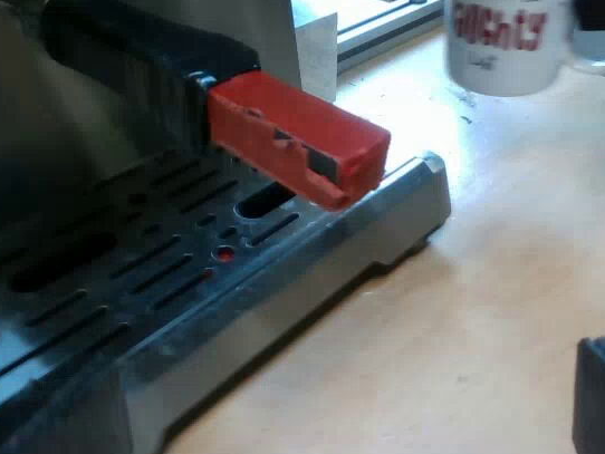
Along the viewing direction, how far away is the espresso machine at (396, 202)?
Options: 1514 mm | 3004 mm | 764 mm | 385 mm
385 mm
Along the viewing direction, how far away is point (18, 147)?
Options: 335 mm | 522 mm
335 mm
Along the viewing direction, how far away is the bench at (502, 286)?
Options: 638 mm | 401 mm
401 mm
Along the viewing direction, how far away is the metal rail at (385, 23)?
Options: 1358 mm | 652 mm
652 mm
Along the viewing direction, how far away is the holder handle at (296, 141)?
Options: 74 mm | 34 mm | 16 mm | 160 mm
160 mm
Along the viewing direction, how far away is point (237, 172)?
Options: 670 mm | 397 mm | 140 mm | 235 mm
397 mm
